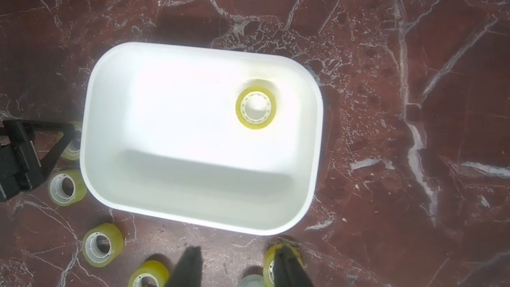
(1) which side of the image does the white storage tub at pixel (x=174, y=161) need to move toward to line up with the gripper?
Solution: right
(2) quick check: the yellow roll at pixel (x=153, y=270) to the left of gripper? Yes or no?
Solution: Yes
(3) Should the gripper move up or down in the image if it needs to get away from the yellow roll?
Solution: up
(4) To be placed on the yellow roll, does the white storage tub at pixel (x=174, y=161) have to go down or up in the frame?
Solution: down
